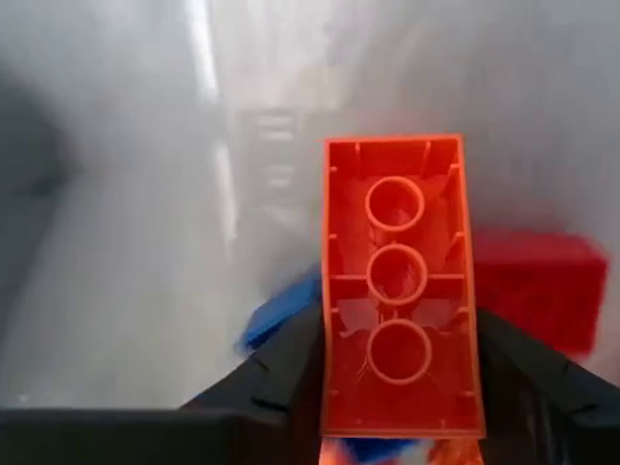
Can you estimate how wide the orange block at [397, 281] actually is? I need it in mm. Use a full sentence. From the image, the width of the orange block at [397, 281] is estimated at 29 millimetres.
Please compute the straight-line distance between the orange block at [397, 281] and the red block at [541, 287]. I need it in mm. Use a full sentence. The orange block at [397, 281] and the red block at [541, 287] sit about 46 millimetres from each other.
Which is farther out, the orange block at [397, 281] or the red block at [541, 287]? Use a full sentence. Of the orange block at [397, 281] and the red block at [541, 287], the one sitting further away is the red block.
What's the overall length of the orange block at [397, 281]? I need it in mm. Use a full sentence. The estimate for the length of the orange block at [397, 281] is 61 millimetres.
